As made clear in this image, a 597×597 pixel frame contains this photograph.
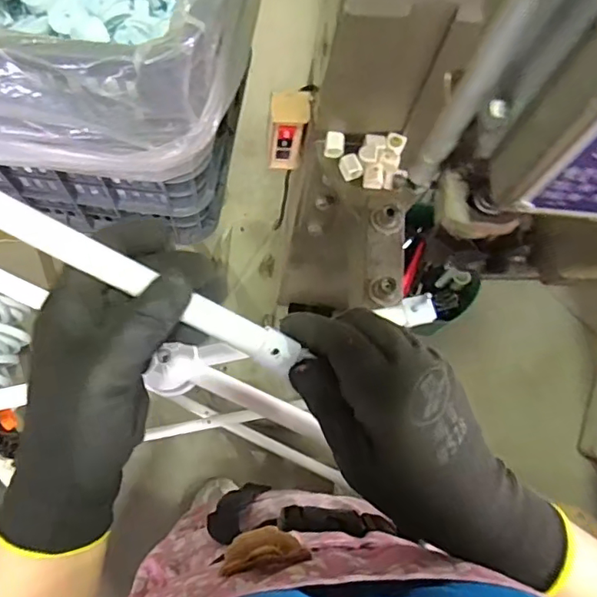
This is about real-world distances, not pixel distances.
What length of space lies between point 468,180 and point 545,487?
1.480 m

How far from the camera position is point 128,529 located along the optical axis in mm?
1332

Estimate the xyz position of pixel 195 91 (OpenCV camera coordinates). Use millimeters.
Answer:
(-102, -201, 523)

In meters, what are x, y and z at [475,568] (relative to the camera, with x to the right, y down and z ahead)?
(0.079, 0.122, 0.252)

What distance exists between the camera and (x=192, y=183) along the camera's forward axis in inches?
26.78

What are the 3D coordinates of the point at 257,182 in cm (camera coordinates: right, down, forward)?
(-12.9, -34.3, 160.1)

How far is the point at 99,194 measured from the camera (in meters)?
0.729

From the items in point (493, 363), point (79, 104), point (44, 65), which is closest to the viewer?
point (44, 65)

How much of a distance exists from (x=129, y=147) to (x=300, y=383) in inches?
15.85

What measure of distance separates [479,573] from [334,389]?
0.101m

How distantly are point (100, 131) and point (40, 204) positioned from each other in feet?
0.972

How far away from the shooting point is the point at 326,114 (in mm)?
622

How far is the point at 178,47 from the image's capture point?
17.81 inches

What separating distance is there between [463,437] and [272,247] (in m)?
1.218

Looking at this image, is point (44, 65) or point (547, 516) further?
point (44, 65)

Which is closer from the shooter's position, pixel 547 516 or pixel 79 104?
pixel 547 516

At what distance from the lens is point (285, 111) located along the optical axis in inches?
26.70

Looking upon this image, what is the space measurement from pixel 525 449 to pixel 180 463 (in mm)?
935

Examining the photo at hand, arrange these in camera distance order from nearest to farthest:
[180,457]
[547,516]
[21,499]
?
1. [21,499]
2. [547,516]
3. [180,457]

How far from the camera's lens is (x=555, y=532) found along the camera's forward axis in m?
0.276

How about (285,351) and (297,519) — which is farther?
(297,519)

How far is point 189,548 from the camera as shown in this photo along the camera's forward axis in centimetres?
46.4

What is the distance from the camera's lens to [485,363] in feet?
5.238
